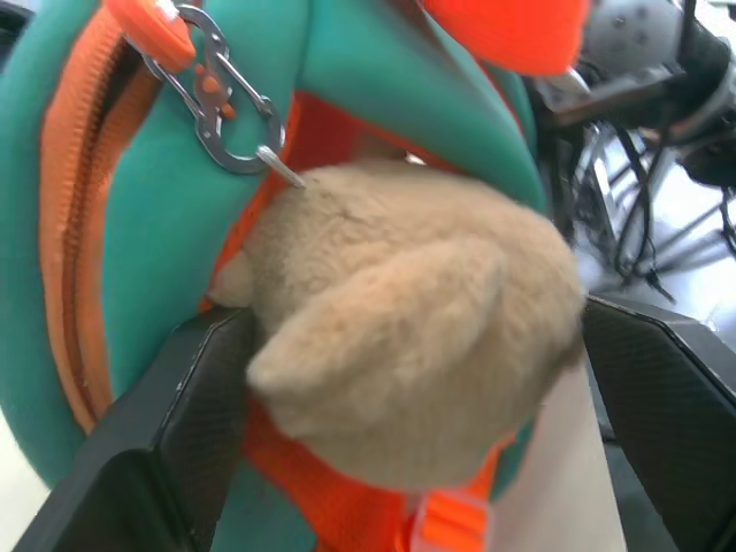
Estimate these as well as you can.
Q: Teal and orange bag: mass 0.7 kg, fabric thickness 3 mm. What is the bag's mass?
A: 0.7 kg
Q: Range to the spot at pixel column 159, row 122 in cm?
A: 7.5
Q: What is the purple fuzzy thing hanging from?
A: The fuzzy thing is tan, not purple, and it seems to hang from a cord on the metal clip.
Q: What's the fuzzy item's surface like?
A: It has a soft, short-pile, fur-like texture.
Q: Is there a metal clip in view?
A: Yes, a carabiner-style one.
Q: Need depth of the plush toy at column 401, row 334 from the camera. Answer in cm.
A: 6.9
